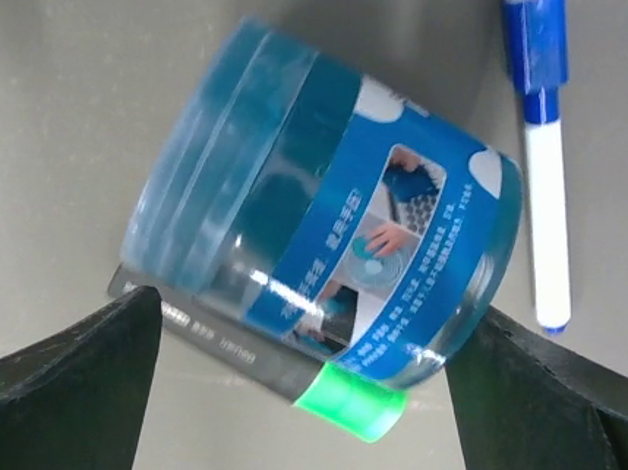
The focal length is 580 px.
How do the point at (536, 256) and the point at (416, 256) compare, which is closer to the camera?
point at (416, 256)
10 centimetres: is the point at (202, 371) farther than that from the camera?
yes
Which is the more faraway one, the point at (10, 374) or the point at (527, 290)?
point at (527, 290)
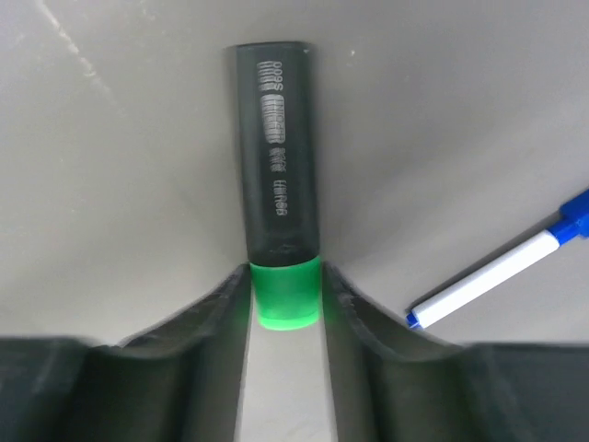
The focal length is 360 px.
How do the point at (570, 14) and the point at (354, 397) compare, which is closer to the camera?
point at (354, 397)
7 centimetres: is the point at (231, 228) farther than that from the camera?
yes
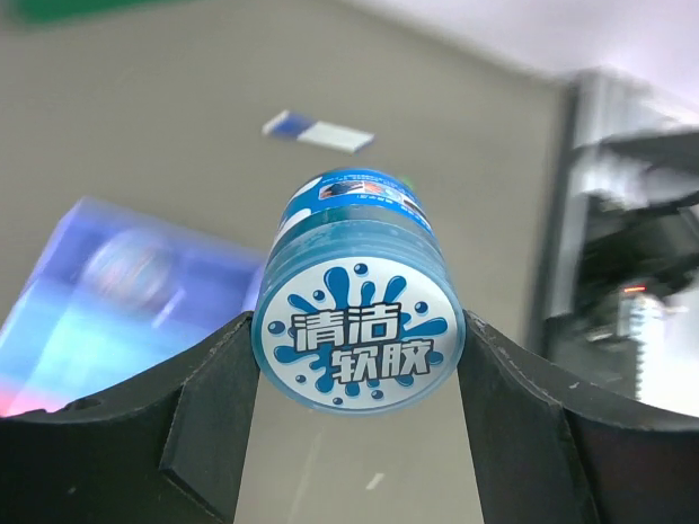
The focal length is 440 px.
How do the point at (104, 498) and the point at (532, 158) compare, which is closer to the camera?
point at (104, 498)
30 centimetres: is the point at (370, 219) farther than that from the camera?
no
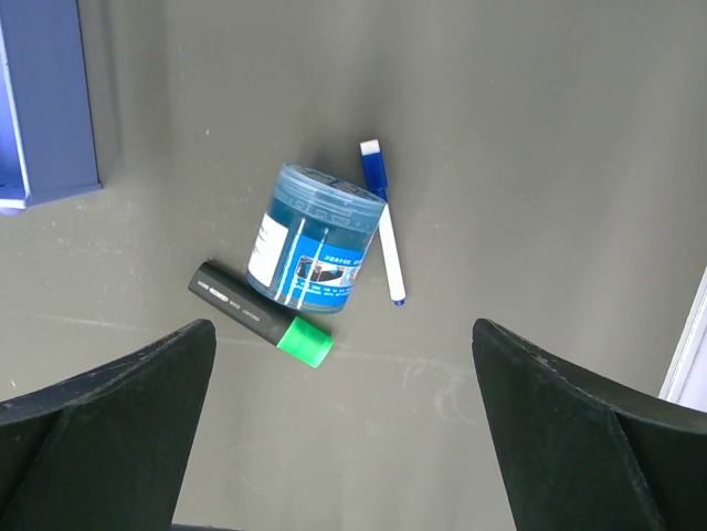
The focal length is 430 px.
How do the point at (390, 445) and the point at (612, 224) compare, which is closer to the camera?
point at (612, 224)
16 centimetres: is the point at (467, 123) farther than that from the camera?
yes
